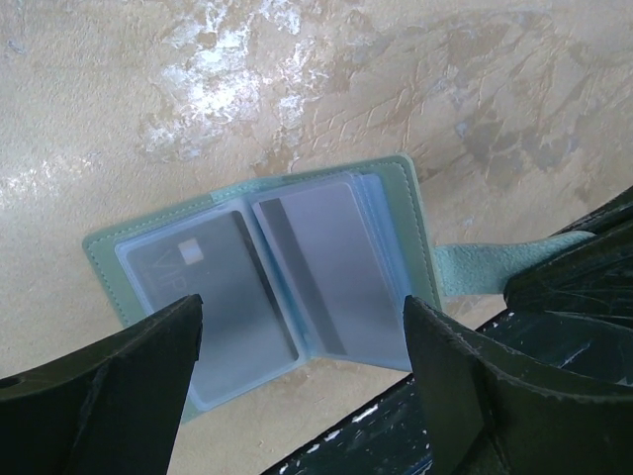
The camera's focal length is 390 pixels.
[request] To back the gripper away from the open card holder near [259, 259] along the image's horizontal axis, should it move left or right?
[reply] right
[request] Is the pale grey card near [213, 297] within 100mm of the gripper's fingertips, taking the shortest straight path? Return a boolean.
[reply] true
